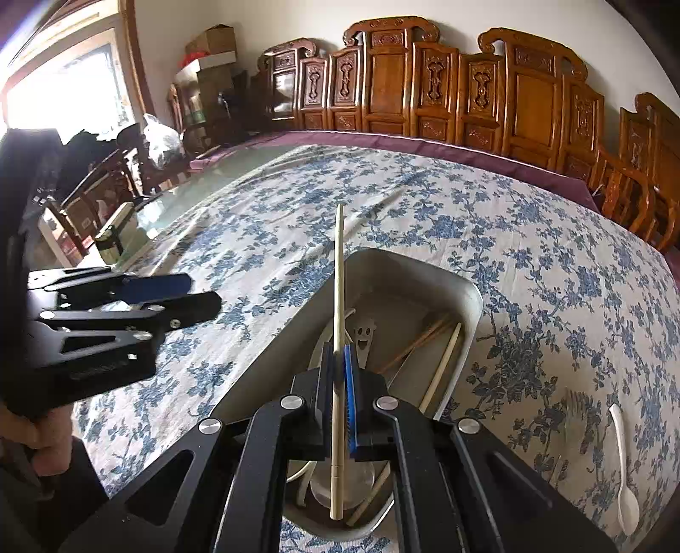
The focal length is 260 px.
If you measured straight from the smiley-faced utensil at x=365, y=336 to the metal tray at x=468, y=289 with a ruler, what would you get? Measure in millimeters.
98 mm

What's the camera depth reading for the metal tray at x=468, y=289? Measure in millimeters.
194 mm

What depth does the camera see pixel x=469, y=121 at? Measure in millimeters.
881 mm

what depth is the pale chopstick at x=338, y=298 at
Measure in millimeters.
147 mm

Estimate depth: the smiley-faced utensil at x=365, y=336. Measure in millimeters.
228 mm

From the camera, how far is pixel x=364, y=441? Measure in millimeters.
63 mm

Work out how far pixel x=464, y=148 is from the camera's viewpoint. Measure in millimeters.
913 mm

